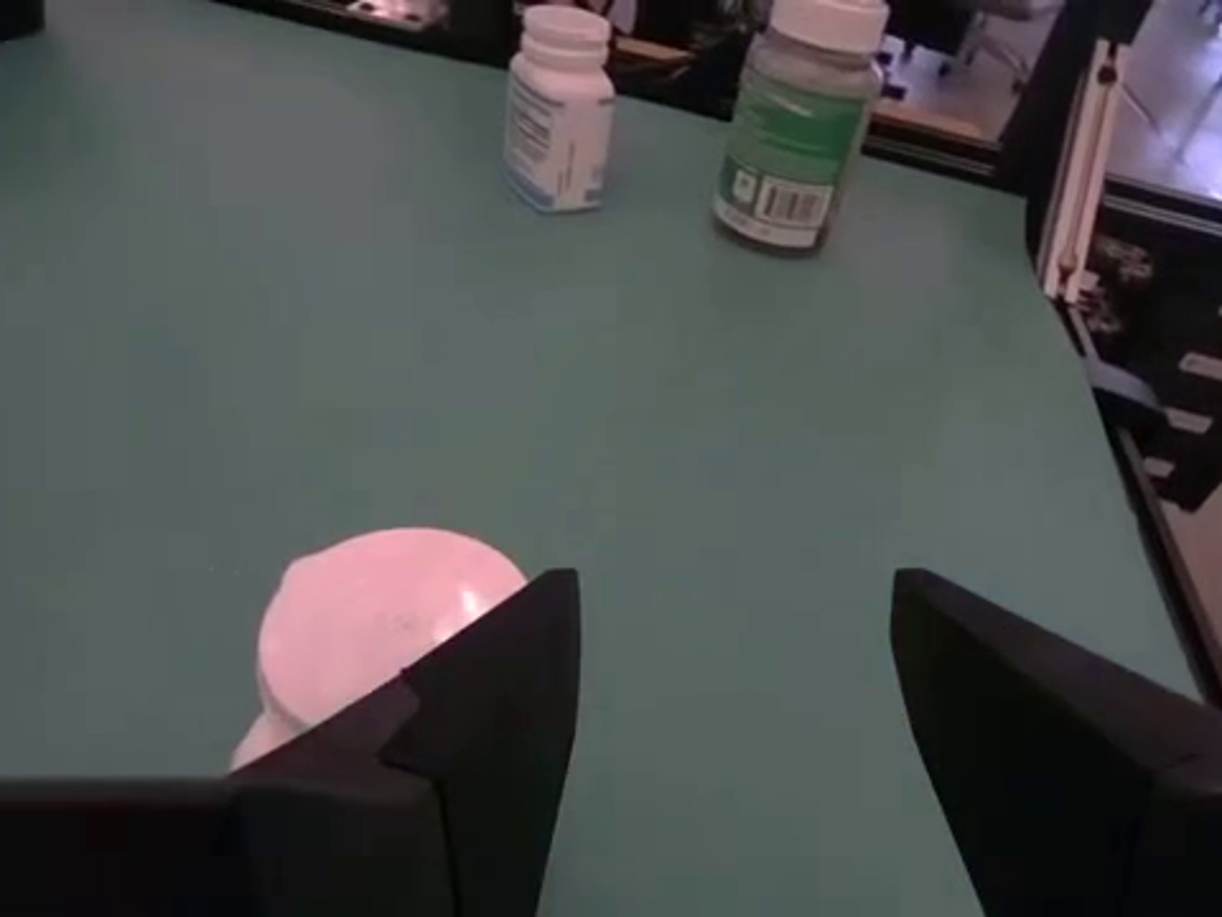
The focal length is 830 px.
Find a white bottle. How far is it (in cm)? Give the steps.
Position in the image: (558, 118)
Opposite edges: (507, 105), (611, 112)
Apparent size = √((611 - 507)² + (112 - 105)²) = 104 px
Real size ≈ 5.0 cm
Depth = focal length · real size / apparent size = 830 · 5.0 / 104 = 39.9 cm
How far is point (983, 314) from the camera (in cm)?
42.9
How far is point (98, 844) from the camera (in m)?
0.04
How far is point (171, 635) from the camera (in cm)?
20.2
